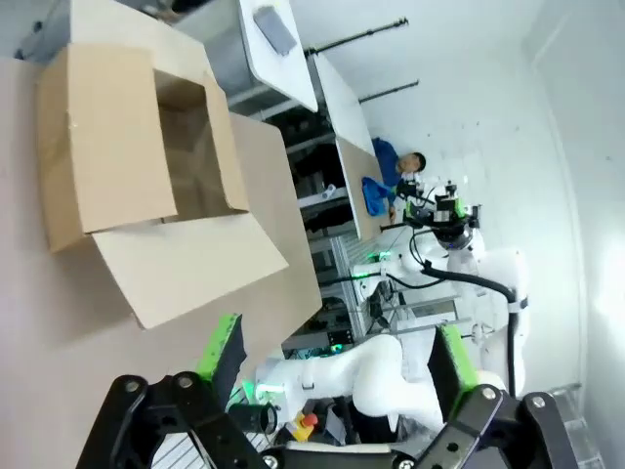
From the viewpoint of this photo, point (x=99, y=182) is 0.34 m away.
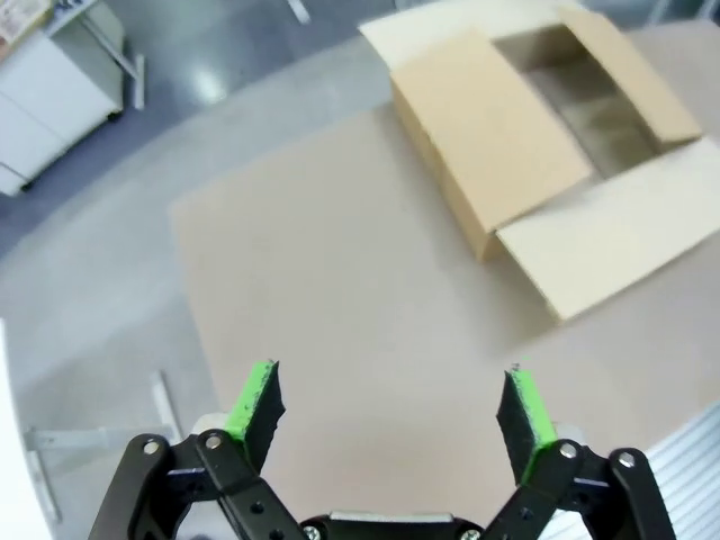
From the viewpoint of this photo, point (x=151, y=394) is 1.45 m away.
